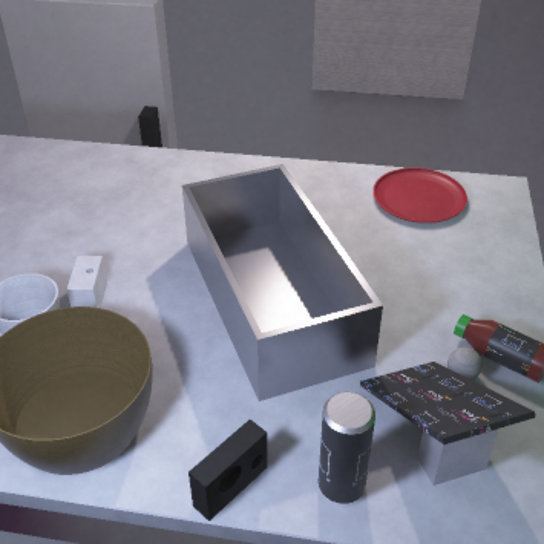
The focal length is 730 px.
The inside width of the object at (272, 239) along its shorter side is 144 mm.
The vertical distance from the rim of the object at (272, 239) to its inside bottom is 104 mm.
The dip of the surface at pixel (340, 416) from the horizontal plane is 1 degree.
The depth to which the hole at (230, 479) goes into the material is 10 mm.
